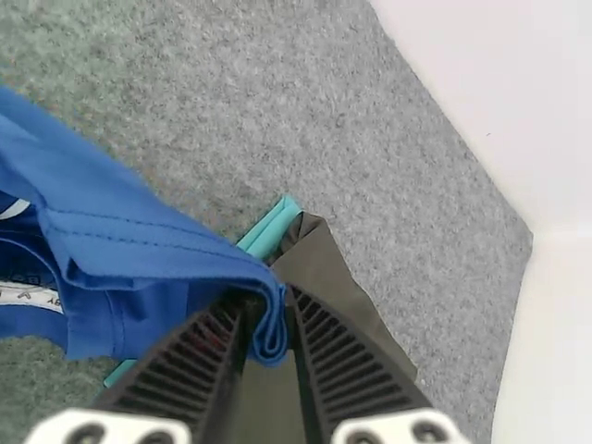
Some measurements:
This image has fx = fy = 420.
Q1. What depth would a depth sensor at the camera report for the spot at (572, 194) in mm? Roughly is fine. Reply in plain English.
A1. Its depth is about 517mm.

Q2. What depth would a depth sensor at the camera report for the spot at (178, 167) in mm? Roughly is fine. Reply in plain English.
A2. Its depth is about 274mm.

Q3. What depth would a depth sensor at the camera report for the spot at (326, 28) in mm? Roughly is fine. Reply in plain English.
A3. Its depth is about 373mm.

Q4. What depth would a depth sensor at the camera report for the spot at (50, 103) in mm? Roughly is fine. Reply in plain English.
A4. Its depth is about 231mm.

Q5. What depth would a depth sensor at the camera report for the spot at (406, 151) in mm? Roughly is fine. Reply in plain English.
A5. Its depth is about 431mm.

